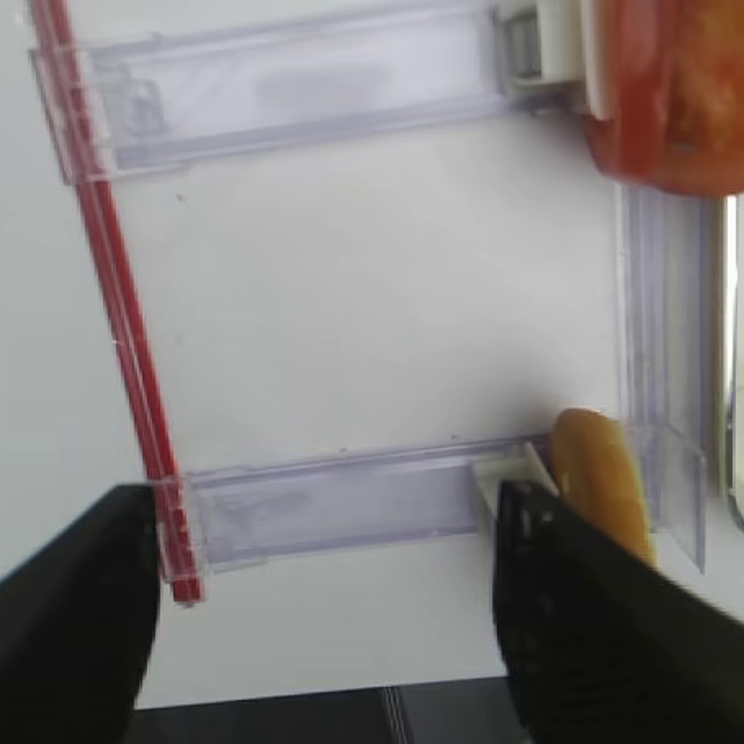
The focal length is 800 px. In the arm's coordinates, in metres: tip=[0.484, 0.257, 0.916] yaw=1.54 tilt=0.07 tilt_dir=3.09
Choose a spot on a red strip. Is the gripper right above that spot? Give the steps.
Red strip: pixel (116, 313)
Spot straight below the gripper: (320, 304)
Gap right in the image ≈ -0.066 m
Gap up in the image ≈ -0.003 m
Image right, in the arm's axes = (cos(yaw), sin(yaw)) = (cos(1.54), sin(1.54)) = (0.031, 1.000)
Image up, in the arm's axes = (-sin(yaw), cos(yaw)) = (-1.000, 0.031)
Move = gap right × image right + gap up × image up = -0.066 × (0.031, 1.000) + (-0.003) × (-1.000, 0.031) = (0.001, -0.066) m
New position = tip + move = (0.484, 0.257) + (0.001, -0.066) = (0.485, 0.191) m
Length of the move = √(0.001² + (-0.066)²) = 0.066 m
Lined up (within 0.02 m)? 0.066 ≥ 0.02, so no
